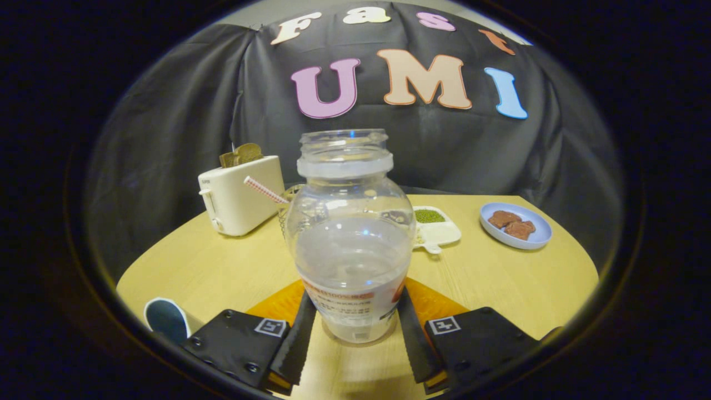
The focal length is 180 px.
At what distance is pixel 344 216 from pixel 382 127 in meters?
0.631

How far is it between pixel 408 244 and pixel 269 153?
35.33 inches

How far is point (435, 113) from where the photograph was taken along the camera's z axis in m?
0.525

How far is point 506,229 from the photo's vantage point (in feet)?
0.908

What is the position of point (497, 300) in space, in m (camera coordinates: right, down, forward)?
(0.173, 0.134, 0.147)

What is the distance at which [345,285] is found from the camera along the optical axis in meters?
0.075

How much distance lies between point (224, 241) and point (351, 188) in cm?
38.6

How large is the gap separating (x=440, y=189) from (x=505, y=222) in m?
0.353

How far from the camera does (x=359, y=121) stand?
0.616 meters

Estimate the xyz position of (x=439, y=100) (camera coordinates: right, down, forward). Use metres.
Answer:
(0.284, -0.435, 0.500)

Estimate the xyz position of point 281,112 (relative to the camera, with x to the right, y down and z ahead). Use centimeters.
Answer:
(-36.2, -50.0, 67.9)

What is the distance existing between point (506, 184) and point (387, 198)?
0.718 meters

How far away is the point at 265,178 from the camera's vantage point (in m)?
0.391

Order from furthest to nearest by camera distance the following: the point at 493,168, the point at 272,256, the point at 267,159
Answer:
the point at 493,168
the point at 267,159
the point at 272,256

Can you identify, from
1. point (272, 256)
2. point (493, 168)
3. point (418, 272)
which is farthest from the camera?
point (493, 168)

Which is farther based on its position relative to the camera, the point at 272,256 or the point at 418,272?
the point at 272,256

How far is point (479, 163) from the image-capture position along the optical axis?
0.543 meters

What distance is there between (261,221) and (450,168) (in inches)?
24.67

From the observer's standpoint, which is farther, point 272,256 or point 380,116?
point 380,116

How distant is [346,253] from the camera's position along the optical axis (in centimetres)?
7.3

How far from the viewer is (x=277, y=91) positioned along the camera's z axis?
635mm

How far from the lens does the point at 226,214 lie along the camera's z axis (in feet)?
0.975
